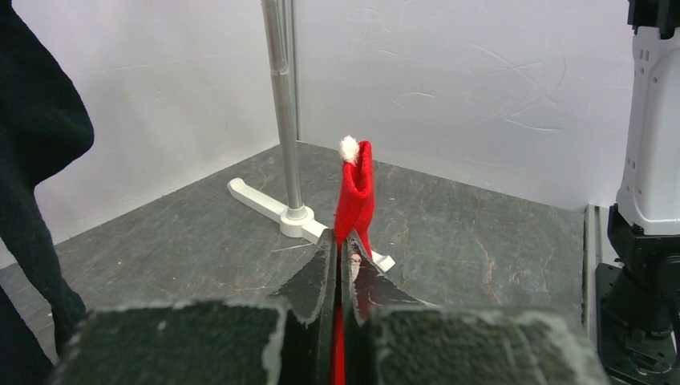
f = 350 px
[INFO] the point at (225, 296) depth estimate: 17.7 inches
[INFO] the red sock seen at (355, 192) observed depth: 4.8 inches
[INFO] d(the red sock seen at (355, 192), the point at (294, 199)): 17.2 inches
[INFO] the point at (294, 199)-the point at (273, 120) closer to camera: the point at (294, 199)
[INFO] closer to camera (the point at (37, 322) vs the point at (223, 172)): the point at (37, 322)
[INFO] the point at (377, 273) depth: 3.7 inches
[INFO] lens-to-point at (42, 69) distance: 7.3 inches
